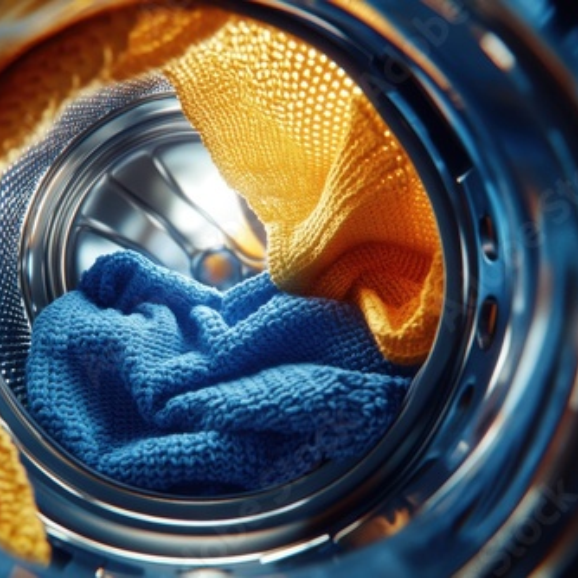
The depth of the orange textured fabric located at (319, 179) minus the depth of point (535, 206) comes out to 6.6 inches.
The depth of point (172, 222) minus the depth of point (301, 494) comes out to 9.9 inches.
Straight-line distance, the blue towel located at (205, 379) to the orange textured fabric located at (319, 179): 6.6 inches.
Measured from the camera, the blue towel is 30.6 inches away.
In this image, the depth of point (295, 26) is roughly 26.2 inches.
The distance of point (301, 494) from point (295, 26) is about 12.2 inches.
